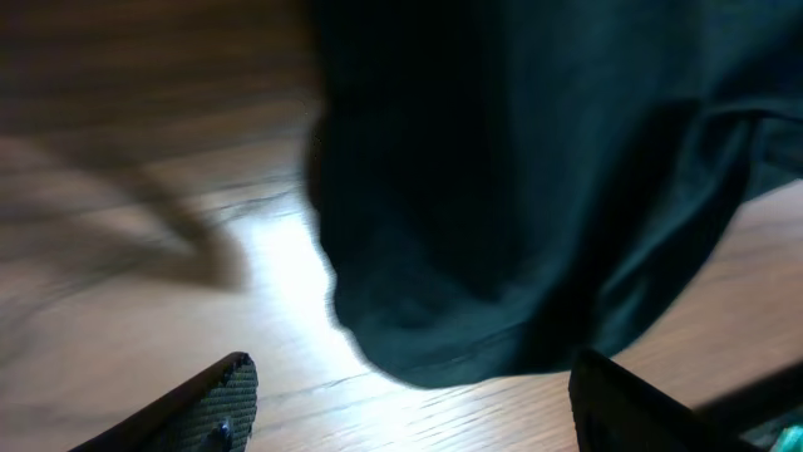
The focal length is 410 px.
Still short of the black garment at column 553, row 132 after the jaws advance 3 in straight ahead?
Answer:
no
Relative to where the hand is now, is the black garment left or right? Reply in plain English.
Answer:
Relative to the end effector, the black garment falls on the right.
For the gripper to line up with the black garment, what vertical move in the gripper's frame is needed? Reply in plain English.
Answer:
Measured in the wrist cam image, the black garment's vertical distance from the end effector's aim line is 1.8 in up.
